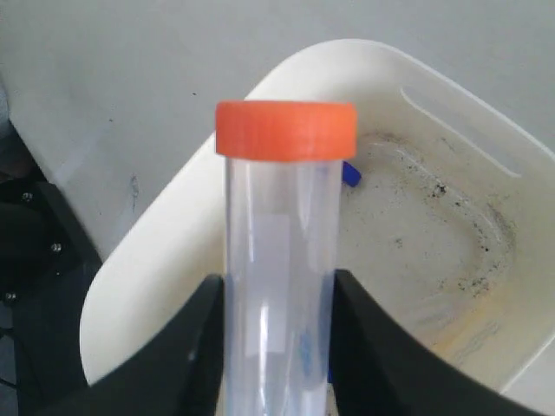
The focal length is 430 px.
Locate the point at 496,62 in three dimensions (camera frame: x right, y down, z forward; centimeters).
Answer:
(16.7, -9.7, 32.8)

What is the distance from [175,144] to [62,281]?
16.1 centimetres

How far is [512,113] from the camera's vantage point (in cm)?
31.8

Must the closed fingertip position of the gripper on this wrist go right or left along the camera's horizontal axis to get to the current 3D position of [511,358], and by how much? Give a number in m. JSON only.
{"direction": "right", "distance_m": 0.099}

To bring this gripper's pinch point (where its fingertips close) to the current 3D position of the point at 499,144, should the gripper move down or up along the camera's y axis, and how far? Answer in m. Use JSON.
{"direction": "up", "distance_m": 0.054}

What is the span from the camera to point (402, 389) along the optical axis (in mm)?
65

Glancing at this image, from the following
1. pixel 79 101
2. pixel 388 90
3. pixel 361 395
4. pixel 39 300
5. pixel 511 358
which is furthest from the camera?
pixel 79 101

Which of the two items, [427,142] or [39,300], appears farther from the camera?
[39,300]

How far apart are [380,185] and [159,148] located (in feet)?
0.71

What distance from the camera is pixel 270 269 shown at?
94 mm

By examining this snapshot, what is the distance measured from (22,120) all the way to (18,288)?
0.654 feet

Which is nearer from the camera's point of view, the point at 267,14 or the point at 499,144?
the point at 499,144

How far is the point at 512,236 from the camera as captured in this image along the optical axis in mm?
299

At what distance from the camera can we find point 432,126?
9.95 inches

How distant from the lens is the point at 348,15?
378 millimetres

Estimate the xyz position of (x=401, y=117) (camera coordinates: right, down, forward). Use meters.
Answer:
(0.080, -0.046, 0.273)

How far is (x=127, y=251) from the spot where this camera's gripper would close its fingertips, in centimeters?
15.1

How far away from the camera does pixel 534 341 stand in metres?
0.17

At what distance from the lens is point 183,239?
0.887ft

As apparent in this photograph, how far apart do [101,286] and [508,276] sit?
267mm

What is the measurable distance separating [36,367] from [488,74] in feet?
1.51

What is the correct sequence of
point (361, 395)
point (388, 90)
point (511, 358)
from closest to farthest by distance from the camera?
point (361, 395), point (511, 358), point (388, 90)

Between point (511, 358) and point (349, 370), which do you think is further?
point (511, 358)

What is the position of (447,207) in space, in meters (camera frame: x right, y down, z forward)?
(0.128, 0.013, 0.322)

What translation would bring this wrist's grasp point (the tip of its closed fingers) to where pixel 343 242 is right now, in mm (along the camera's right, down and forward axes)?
(55, 10, 222)

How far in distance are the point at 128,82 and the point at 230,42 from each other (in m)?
0.12

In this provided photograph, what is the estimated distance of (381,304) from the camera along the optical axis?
1.064ft
